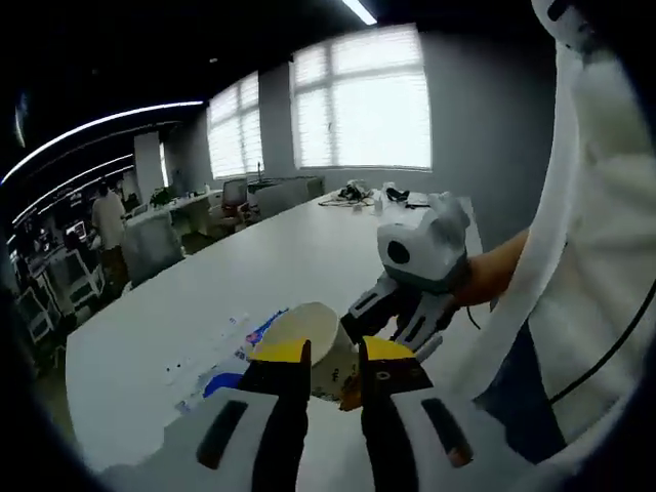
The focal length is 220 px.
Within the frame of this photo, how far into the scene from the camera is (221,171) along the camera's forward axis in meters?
3.682

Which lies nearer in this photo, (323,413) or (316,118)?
(323,413)

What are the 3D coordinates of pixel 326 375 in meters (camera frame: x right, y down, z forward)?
(-0.006, 0.091, 0.130)

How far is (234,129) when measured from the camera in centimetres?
314.7

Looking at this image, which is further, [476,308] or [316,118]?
[316,118]

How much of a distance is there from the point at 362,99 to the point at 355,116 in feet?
0.720

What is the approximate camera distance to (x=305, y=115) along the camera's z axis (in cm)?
243.9

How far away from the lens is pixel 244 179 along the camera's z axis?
274.9cm

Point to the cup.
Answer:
(305,335)

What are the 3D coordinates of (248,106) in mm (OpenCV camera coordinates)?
(-1425, -2250, 2818)

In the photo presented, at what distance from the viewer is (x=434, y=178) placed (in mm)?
1977

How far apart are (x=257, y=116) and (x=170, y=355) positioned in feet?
11.277

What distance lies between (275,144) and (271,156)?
0.661ft

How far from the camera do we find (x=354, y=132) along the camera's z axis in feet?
7.400

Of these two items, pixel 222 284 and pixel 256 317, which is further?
pixel 222 284

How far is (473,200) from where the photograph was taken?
1.842 metres

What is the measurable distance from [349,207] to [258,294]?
90.8 cm

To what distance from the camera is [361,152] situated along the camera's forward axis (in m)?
2.318
